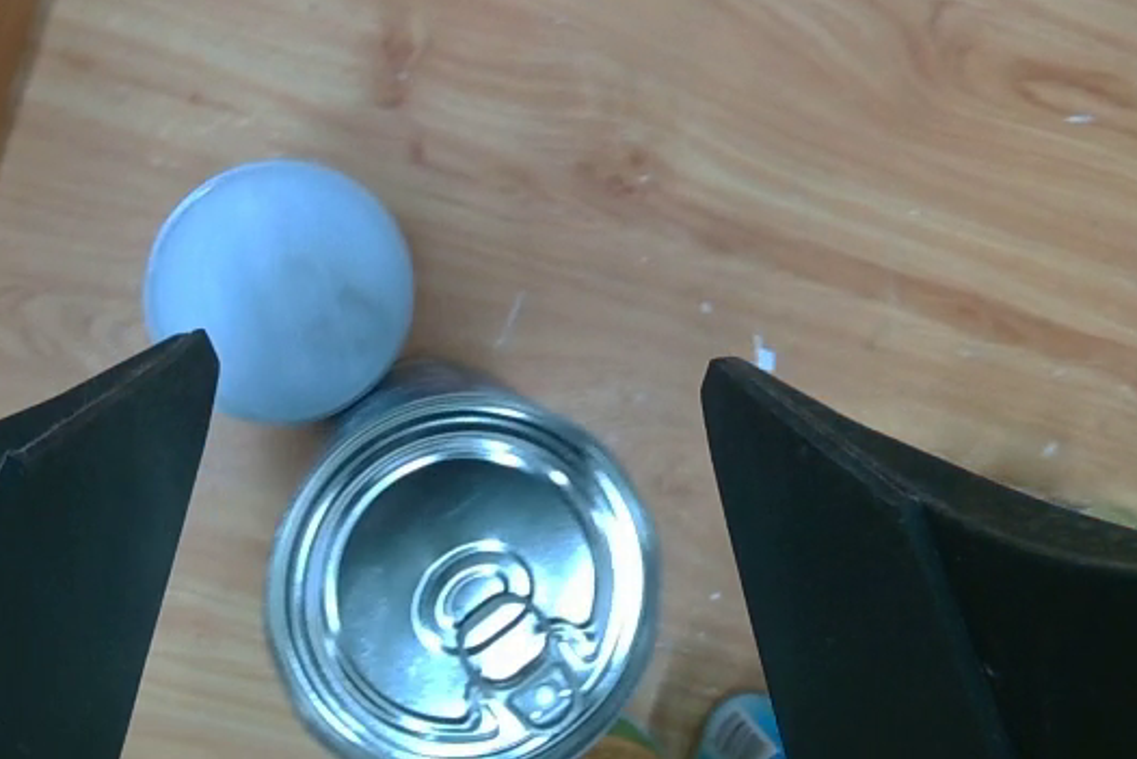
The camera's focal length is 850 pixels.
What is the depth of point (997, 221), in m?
0.318
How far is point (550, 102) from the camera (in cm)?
29.8
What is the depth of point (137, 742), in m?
0.273
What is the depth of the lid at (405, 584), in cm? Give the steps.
Physical size ≈ 8.3 cm
Opposite edges: (269, 584), (656, 584)
Size in the image = 656 - 269 = 387 px
Depth = focal length · physical size / size in the image = 850 · 8.3 / 387 = 18.2 cm
